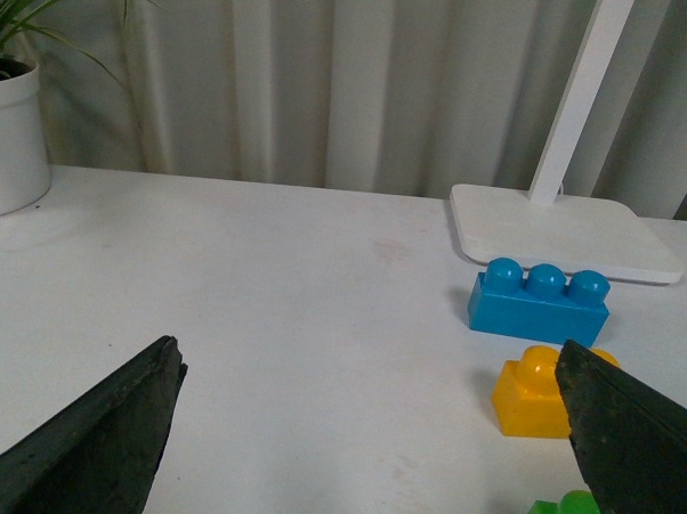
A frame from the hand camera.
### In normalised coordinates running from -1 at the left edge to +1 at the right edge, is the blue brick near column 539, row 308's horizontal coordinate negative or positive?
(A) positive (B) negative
A

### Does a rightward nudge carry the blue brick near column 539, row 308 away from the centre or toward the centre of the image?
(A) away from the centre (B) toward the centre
A

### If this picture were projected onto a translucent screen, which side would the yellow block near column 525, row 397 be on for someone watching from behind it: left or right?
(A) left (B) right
A

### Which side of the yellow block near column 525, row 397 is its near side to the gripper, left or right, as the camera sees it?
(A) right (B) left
B

